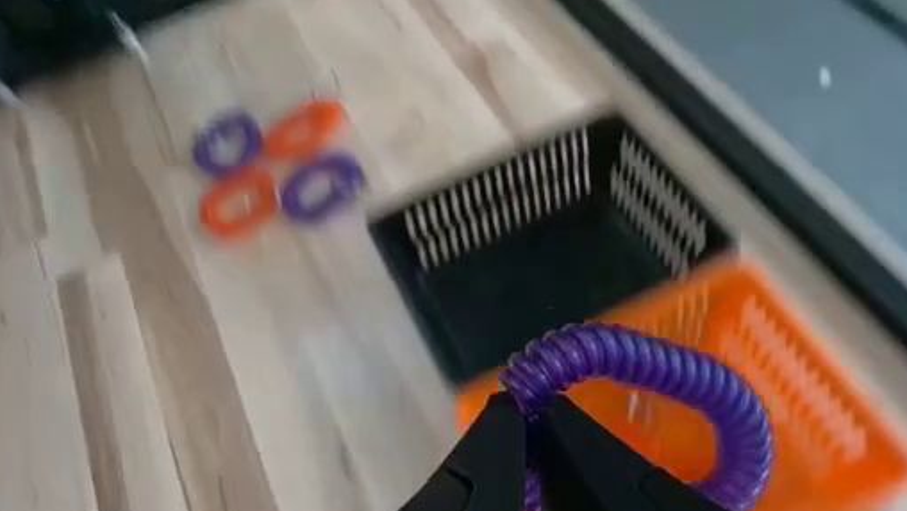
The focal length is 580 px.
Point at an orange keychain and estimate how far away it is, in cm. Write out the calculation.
Location: (249, 188)
Endpoints: (200, 220), (273, 191)
Size in pixels = sqrt((273 - 200)^2 + (220 - 191)^2) = 79 px
True size ≈ 5.2 cm
Distance = focal length * true size / size in pixels = 580 * 5.2 / 79 = 38.2 cm
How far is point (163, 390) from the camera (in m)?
0.331
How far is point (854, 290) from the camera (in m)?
0.308
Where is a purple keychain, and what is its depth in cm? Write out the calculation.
Location: (336, 165)
Endpoints: (283, 210), (358, 165)
Size in pixels = sqrt((358 - 283)^2 + (210 - 165)^2) = 87 px
True size ≈ 5.7 cm
Distance = focal length * true size / size in pixels = 580 * 5.7 / 87 = 38.0 cm
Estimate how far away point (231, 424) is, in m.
0.318
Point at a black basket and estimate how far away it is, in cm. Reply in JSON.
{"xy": [524, 247], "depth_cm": 34.4}
